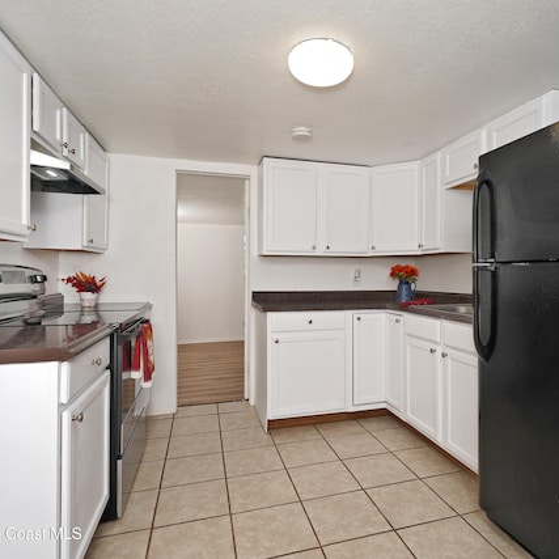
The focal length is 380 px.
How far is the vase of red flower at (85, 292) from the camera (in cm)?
269.7
